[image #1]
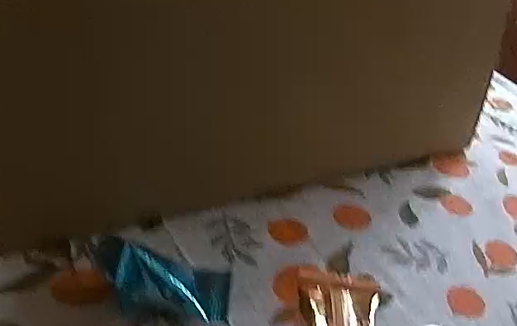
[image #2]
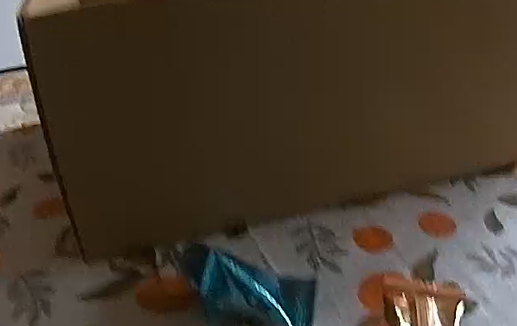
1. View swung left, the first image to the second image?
yes
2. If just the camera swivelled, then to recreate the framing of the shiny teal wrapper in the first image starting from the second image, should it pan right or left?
right
